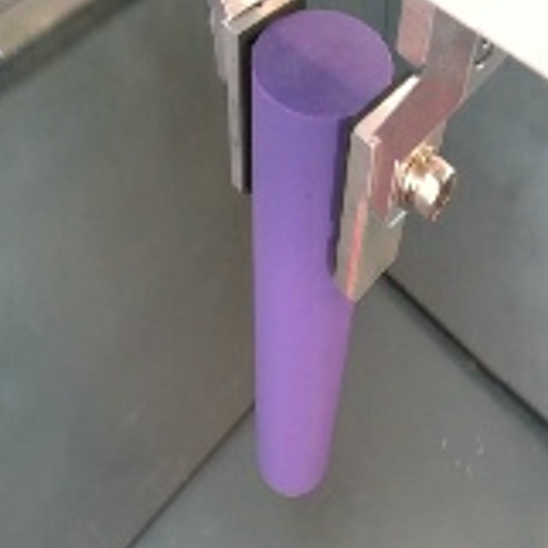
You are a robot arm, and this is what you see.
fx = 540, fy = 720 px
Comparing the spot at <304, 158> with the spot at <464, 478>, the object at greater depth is the spot at <464, 478>.
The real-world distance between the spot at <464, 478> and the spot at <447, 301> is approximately 100 mm.
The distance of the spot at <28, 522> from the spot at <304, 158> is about 260 mm.
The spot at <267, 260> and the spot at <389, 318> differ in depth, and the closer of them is the spot at <267, 260>.
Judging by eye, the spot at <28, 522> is 303 mm from the camera.
